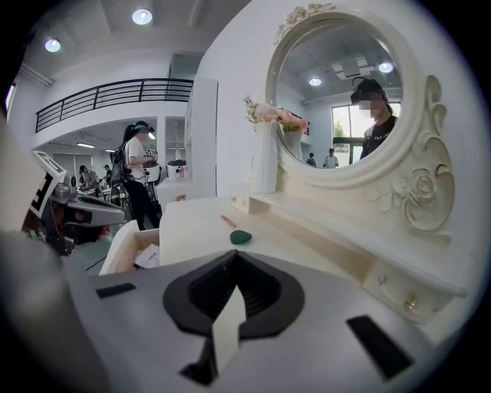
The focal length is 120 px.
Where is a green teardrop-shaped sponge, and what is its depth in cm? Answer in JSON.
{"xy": [238, 236], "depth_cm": 28.3}
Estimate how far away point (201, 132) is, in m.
1.035
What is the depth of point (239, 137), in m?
0.687
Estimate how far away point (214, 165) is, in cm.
118.0
